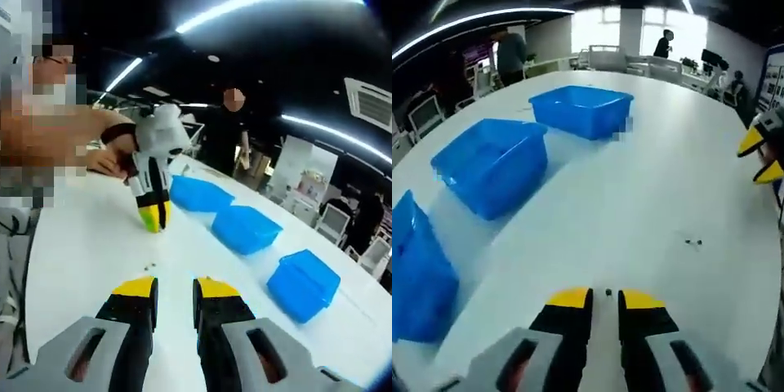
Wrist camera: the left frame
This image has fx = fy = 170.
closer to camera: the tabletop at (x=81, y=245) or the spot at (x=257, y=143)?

The tabletop at (x=81, y=245).

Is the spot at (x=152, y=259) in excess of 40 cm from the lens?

No.

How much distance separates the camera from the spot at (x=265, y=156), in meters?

~4.385 m.

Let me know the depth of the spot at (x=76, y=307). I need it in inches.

~4.1 in.

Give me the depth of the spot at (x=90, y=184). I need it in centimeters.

~34.7 cm.

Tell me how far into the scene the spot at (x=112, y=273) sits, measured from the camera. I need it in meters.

~0.166 m.

